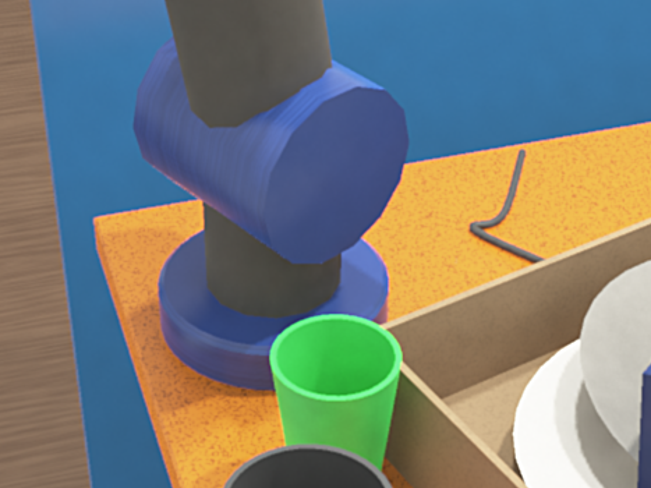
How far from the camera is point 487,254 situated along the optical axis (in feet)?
3.419

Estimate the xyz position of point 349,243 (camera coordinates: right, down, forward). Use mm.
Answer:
(14, 0, 903)

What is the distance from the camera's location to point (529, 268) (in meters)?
0.906

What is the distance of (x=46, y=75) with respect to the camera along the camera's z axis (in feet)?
3.854

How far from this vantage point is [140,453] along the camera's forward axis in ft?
4.677

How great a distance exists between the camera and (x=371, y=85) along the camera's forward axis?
85.9 centimetres

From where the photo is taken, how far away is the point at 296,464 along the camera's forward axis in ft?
2.403

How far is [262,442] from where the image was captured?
35.25 inches

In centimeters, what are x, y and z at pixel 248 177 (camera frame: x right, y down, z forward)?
(-4.2, -3.6, 84.2)

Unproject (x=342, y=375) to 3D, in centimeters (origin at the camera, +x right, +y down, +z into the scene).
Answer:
(0.9, 7.3, 85.5)

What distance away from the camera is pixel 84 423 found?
1.385 meters

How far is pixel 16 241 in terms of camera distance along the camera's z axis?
7.326 ft
